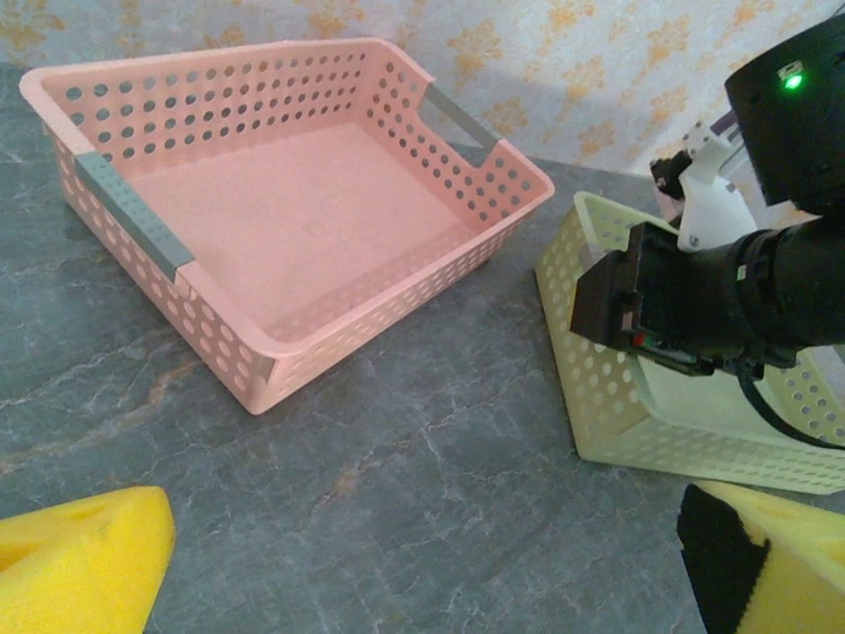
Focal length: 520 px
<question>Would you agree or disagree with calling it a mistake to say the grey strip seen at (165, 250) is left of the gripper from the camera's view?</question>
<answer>disagree</answer>
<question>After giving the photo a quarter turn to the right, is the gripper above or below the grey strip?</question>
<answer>below</answer>
